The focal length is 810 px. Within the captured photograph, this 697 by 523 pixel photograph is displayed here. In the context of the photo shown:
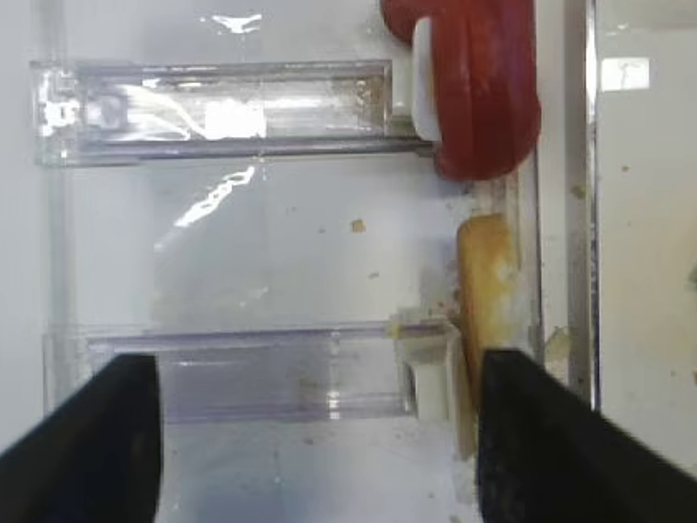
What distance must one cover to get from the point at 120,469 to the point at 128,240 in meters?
0.219

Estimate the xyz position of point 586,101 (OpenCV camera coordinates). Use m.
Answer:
(0.090, -0.060, 0.308)

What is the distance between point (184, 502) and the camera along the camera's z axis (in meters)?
0.315

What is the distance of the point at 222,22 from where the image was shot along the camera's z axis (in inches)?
11.93

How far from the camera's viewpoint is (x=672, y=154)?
1.023ft

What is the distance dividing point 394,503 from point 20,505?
25.7 centimetres

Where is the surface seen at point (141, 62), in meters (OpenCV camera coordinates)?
(-0.079, -0.076, 0.303)

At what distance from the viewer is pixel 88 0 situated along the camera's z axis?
30.0 centimetres

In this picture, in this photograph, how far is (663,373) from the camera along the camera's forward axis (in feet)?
1.041

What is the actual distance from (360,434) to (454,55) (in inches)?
5.86

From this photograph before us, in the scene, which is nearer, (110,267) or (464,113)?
(464,113)

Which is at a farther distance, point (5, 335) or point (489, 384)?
point (5, 335)

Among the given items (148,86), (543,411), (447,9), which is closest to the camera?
(543,411)

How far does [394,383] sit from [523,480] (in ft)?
0.706

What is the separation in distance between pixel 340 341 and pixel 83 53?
14.7 centimetres

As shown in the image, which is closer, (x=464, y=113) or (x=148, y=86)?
(x=464, y=113)

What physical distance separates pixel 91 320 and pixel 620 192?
0.678 feet

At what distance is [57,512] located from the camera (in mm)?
78

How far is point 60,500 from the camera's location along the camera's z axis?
7.9cm

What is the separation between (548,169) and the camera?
0.310 metres

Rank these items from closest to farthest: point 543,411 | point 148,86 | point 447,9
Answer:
1. point 543,411
2. point 447,9
3. point 148,86

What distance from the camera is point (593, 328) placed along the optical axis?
315 millimetres

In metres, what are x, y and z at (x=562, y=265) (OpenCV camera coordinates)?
(0.081, 0.001, 0.313)
